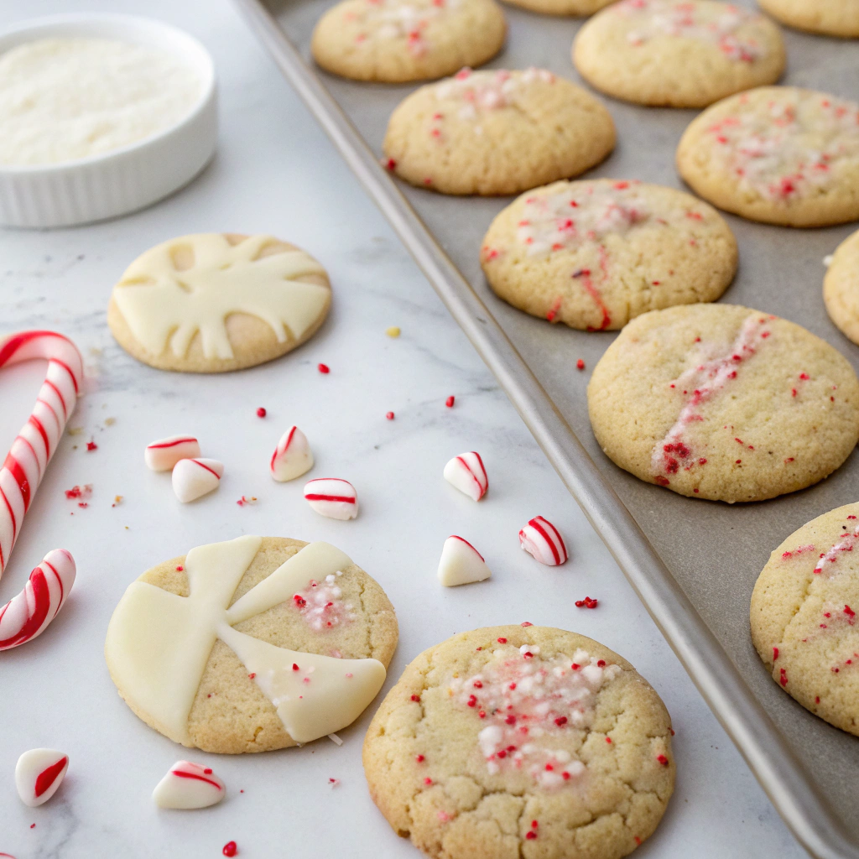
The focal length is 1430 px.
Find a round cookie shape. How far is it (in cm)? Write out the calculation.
Pixel: (252, 644)
Opposite edges: (105, 657), (396, 632)
Size in the image = √((396 - 105)² + (657 - 632)²) = 292 px
Real size ≈ 6.8 cm
Depth = focal length · real size / size in the image = 1430 · 6.8 / 292 = 33.3 cm
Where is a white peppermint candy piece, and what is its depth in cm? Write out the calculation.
Pixel: (188, 787)
Opposite edges: (152, 791), (223, 784)
Size in the image = √((223 - 152)² + (791 - 784)²) = 71 px
Real size ≈ 1.6 cm
Depth = focal length · real size / size in the image = 1430 · 1.6 / 71 = 32.2 cm
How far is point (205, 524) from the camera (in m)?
0.375
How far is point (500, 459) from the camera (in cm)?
39.5
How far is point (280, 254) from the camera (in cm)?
44.2
